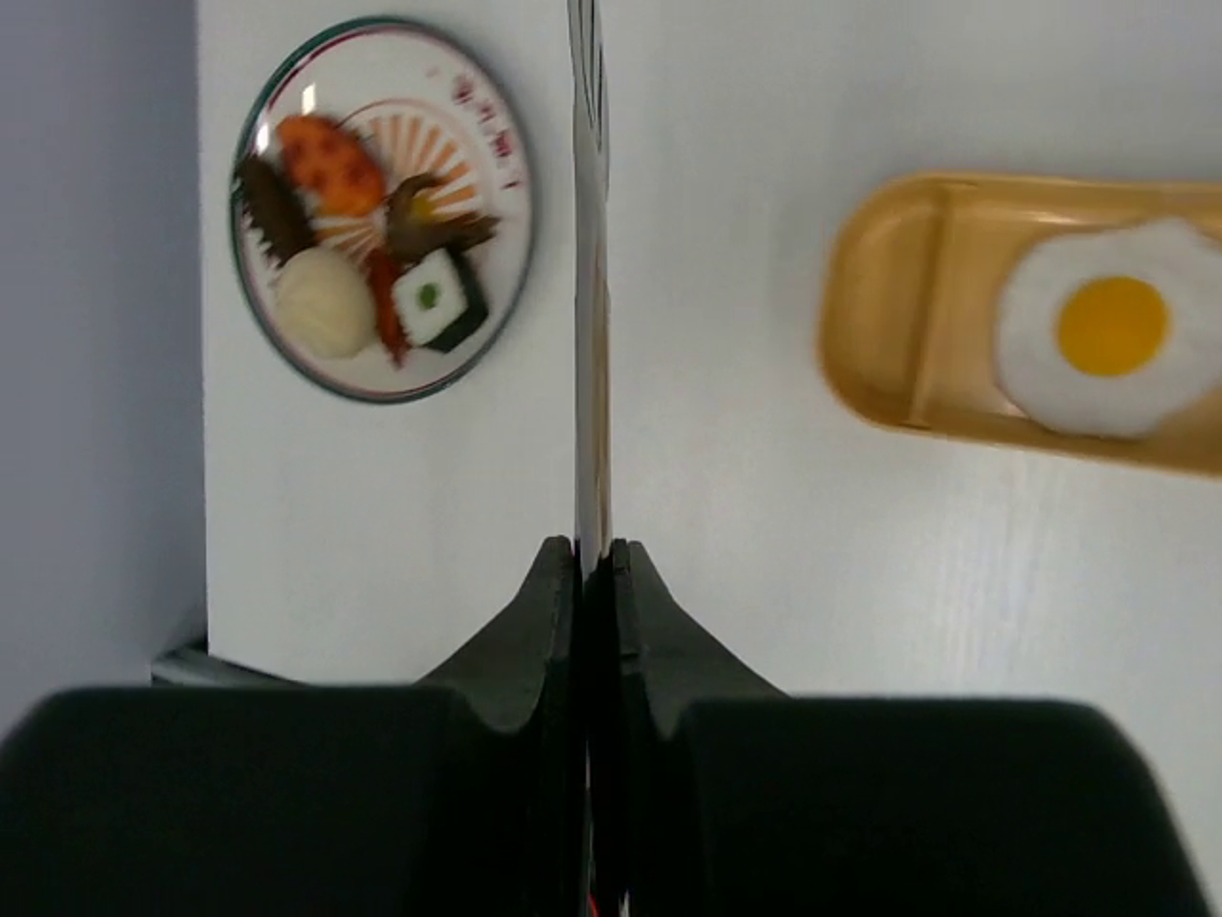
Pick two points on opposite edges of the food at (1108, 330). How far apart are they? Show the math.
Actual size ≈ 8.2 cm
Edge pixels: (1108, 232), (1108, 436)
Apparent size = 436 − 232 = 204 px
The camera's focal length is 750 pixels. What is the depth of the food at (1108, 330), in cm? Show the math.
Distance from the camera = focal length × actual size ÷ apparent size = 750 × 8.2 ÷ 204 = 30.1 cm
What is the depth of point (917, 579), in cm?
34.8
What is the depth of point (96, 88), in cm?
43.7
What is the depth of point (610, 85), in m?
0.36
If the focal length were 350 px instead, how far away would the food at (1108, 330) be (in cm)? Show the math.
Distance from the camera = focal length × actual size ÷ apparent size = 350 × 8.2 ÷ 204 = 14.1 cm
